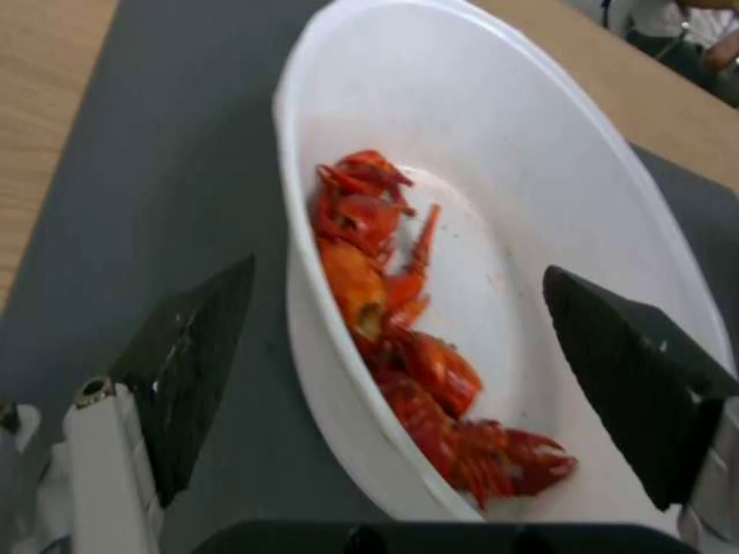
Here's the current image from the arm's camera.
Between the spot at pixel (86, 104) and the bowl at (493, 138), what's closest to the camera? The spot at pixel (86, 104).
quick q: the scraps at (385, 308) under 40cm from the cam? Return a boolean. True
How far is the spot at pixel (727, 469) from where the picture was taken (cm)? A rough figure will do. Around 7cm.
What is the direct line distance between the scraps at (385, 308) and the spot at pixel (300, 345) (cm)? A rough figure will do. Around 4cm.
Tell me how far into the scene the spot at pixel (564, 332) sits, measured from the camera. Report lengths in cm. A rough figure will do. Around 12cm.
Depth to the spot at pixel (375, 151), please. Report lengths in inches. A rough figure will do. Around 10in.
